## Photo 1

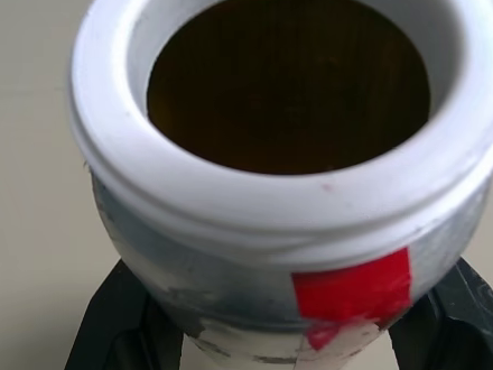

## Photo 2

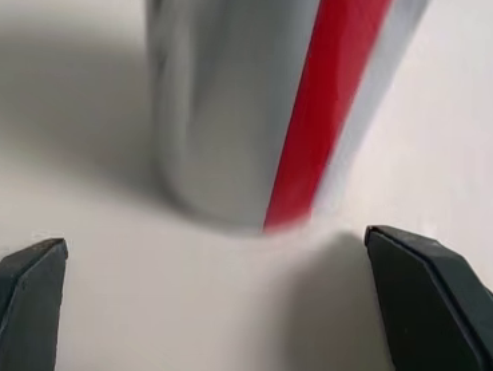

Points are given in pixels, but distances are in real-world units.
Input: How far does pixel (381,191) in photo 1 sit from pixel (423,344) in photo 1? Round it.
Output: 2 in
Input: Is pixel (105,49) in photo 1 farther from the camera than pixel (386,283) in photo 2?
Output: No
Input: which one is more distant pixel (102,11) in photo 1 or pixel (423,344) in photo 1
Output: Pixel (423,344) in photo 1
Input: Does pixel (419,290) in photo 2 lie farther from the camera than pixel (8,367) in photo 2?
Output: Yes
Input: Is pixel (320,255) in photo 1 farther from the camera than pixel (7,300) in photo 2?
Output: No
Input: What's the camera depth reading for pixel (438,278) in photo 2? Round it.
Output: 4 in
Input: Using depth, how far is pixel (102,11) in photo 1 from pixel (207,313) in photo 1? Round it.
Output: 2 in
